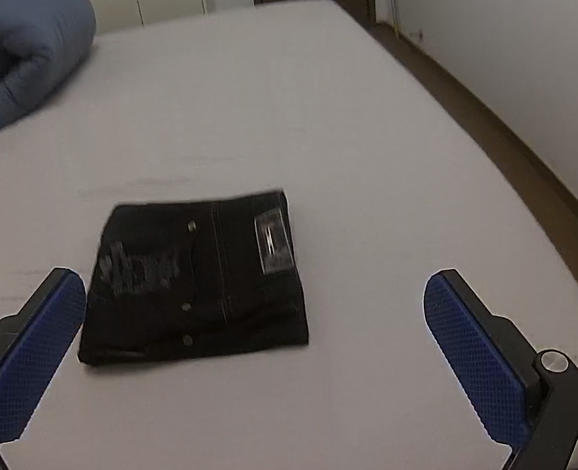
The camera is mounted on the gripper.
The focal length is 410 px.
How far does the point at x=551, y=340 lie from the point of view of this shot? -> 0.393 meters
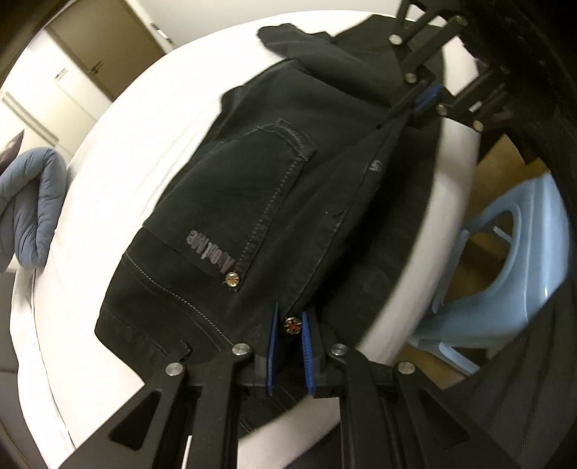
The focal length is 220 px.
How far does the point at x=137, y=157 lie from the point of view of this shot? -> 0.250 meters
